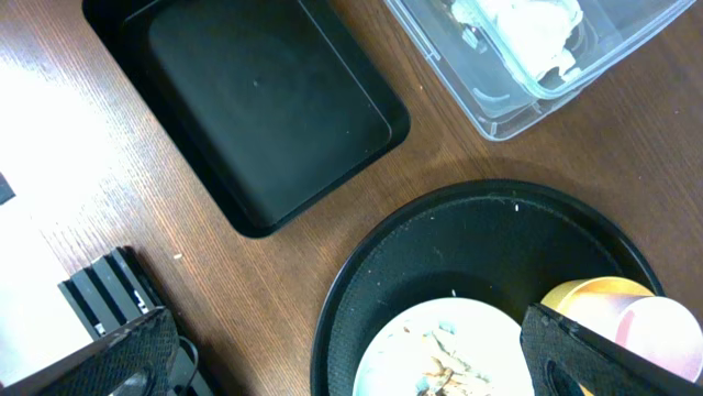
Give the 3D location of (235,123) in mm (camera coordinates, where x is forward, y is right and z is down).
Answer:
(353, -116, -75)

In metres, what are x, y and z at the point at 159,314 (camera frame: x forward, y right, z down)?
(0.089, -0.048, 0.029)

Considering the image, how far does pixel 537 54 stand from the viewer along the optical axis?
35.3cm

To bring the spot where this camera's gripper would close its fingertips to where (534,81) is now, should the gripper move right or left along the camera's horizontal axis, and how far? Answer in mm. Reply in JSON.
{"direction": "right", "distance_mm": 142}

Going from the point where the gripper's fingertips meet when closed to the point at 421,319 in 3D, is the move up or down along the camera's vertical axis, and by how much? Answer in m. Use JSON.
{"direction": "down", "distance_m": 0.083}

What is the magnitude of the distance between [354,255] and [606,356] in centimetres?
28.4

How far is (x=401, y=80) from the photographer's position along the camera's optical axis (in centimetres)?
37.1

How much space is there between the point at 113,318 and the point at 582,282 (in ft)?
1.415

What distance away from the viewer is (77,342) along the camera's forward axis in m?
0.336

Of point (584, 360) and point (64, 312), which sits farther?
point (64, 312)

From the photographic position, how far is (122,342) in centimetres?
7.4

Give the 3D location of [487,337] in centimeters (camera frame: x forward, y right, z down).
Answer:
(35.0, 13.3, 13.6)

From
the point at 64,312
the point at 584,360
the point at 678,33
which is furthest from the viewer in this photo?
the point at 678,33

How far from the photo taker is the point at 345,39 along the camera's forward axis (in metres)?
0.362

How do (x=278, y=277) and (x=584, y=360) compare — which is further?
(x=278, y=277)

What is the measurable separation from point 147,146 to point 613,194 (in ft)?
1.596

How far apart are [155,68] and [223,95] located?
2.82 inches

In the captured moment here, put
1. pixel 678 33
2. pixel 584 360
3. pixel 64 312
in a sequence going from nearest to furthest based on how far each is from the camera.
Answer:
pixel 584 360, pixel 64 312, pixel 678 33

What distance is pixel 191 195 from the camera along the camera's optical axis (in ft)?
1.141

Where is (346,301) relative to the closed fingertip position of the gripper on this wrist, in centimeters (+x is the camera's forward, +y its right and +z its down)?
(25.6, -0.5, 6.7)

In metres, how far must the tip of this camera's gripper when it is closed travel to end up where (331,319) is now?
0.264

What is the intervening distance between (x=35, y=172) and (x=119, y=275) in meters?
0.133

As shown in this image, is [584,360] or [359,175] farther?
[359,175]

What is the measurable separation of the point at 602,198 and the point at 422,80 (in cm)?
23.2

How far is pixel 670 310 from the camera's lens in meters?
0.282

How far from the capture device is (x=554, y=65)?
0.353 m

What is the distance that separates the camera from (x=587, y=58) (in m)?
0.377
